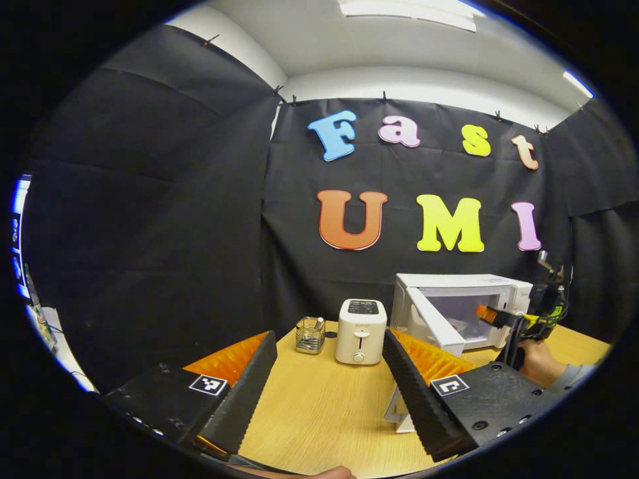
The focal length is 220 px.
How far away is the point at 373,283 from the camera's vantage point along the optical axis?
0.856m

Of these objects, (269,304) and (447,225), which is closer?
(447,225)

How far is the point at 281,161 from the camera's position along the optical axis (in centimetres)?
95.2

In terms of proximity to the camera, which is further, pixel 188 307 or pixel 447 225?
pixel 447 225

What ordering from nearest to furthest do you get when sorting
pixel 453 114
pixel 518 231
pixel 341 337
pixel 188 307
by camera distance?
1. pixel 341 337
2. pixel 188 307
3. pixel 518 231
4. pixel 453 114

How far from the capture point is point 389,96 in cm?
93.4

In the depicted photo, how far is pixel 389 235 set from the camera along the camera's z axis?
0.872m

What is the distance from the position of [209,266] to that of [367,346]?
0.601 m

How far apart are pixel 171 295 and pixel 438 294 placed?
79.3cm

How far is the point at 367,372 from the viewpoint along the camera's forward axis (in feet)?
1.373

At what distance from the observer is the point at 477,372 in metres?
0.057

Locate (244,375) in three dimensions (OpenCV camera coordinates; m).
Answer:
(-0.039, 0.076, 0.081)

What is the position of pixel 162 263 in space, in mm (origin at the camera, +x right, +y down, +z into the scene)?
(-506, 84, 545)

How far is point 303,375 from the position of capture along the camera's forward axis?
0.408 m

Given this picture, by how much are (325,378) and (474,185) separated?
1079mm

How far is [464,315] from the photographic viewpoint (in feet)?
1.496

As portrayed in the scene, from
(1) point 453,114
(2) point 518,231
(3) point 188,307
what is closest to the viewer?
(3) point 188,307

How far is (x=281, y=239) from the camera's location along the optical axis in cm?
92.0

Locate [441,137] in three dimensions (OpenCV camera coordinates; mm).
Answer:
(618, -611, 852)

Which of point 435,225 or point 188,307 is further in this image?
point 435,225

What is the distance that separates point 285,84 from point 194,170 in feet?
3.355

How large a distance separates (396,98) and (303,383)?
4.918 ft

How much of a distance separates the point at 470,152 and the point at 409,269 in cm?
78.1
